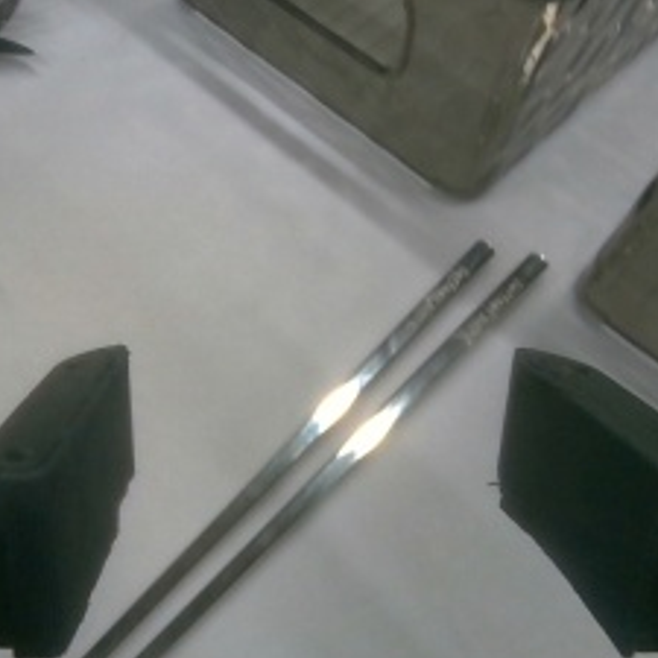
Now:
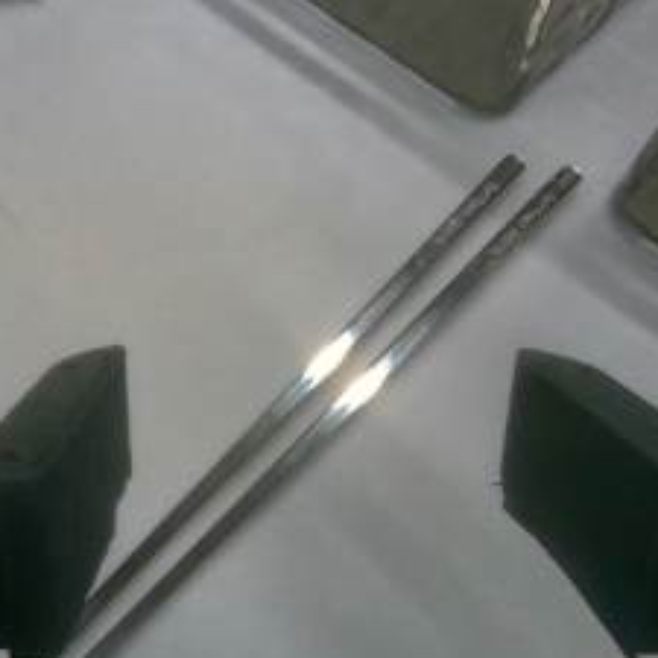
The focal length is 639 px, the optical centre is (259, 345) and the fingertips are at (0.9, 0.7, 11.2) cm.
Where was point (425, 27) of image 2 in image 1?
[402, 113]
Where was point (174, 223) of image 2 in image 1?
[158, 296]
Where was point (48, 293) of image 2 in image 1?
[33, 364]
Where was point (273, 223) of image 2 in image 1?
[254, 299]
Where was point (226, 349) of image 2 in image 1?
[212, 418]
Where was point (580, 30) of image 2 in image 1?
[549, 122]
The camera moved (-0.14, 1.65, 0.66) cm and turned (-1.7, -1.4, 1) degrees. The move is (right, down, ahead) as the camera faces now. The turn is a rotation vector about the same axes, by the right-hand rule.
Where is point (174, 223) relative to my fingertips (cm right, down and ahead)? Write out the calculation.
Match in image 1: (158, 296)
Lens distortion: small
With the camera's turn undone = (158, 296) rotated by (1.7, 1.4, -1) degrees = (173, 279)
Disparity in y = 279 − 223 = 56 px
Pixels from centre = 279 − 345 = -66 px
Depth = (focal length × move down − pixels from centre × move ahead) ÷ disparity = (639 × 1.65 − (-66) × 0.66) ÷ 56 = (1054.35 − (-43.56)) ÷ 56 = 1097.91 ÷ 56 = 19.6 cm
Right of the camera = (x − centre x) × depth ÷ focal length = (174 − 259) × 19.6 ÷ 639 = -2.6 cm
Down from the camera = (y − centre y) × depth ÷ focal length = (223 − 345) × 19.6 ÷ 639 = -3.7 cm
From the fingertips = (right, down, depth) − fingertips = (-2.6, -3.7, 19.6) − (0.9, 0.7, 11.2) = (-3.5, -4.4, 8.4) cm
Between the fingers? no
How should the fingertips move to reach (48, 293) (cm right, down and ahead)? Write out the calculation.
Match in image 1: (33, 364)
Lens distortion: small
With the camera's turn undone = (33, 364) rotated by (1.7, 1.4, -1) degrees = (51, 349)
Disparity in y = 349 − 293 = 56 px
Pixels from centre = 349 − 345 = 4 px
Depth = (focal length × move down − pixels from centre × move ahead) ÷ disparity = (639 × 1.65 − 4 × 0.66) ÷ 56 = (1054.35 − 2.64) ÷ 56 = 1051.71 ÷ 56 = 18.8 cm
Right of the camera = (x − centre x) × depth ÷ focal length = (48 − 259) × 18.8 ÷ 639 = -6.2 cm
Down from the camera = (y − centre y) × depth ÷ focal length = (293 − 345) × 18.8 ÷ 639 = -1.5 cm
From the fingertips = (right, down, depth) − fingertips = (-6.2, -1.5, 18.8) − (0.9, 0.7, 11.2) = (-7.1, -2.2, 7.6) cm
Between the fingers? no
